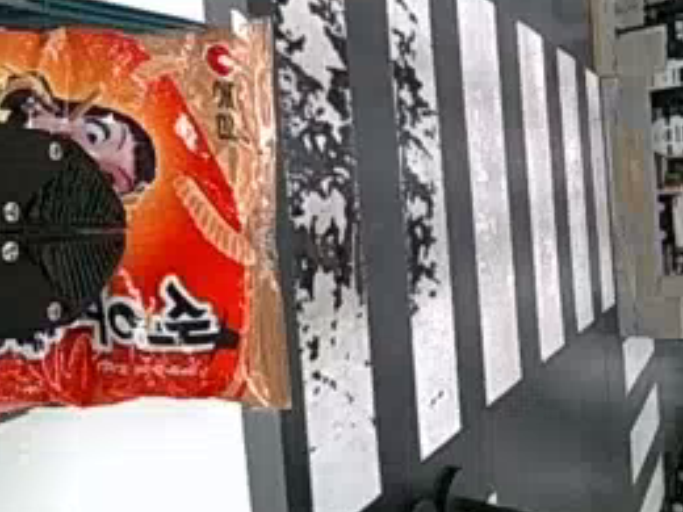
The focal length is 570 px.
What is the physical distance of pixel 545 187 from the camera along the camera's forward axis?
403.7 cm

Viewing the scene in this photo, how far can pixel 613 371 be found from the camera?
560.6 cm

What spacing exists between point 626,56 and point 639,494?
462.0 centimetres

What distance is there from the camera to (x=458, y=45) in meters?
2.927

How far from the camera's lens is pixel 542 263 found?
3930 millimetres

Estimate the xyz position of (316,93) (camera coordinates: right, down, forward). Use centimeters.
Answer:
(-8.8, -56.1, 193.4)

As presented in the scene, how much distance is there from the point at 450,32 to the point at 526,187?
1.275m

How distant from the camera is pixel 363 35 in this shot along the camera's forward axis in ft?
7.169

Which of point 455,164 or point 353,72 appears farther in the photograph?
point 455,164

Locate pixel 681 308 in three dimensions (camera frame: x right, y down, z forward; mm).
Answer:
(3304, 506, 5790)

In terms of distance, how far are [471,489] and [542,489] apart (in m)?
1.149

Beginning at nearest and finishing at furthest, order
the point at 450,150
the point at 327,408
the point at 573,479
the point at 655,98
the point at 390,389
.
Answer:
the point at 327,408 → the point at 390,389 → the point at 450,150 → the point at 573,479 → the point at 655,98

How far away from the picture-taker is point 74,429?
428mm

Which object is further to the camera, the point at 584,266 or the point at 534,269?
the point at 584,266

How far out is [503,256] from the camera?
332.9 centimetres

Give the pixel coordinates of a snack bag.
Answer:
(200, 213)

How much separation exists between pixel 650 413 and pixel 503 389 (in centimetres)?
498.4

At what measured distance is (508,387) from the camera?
10.922ft
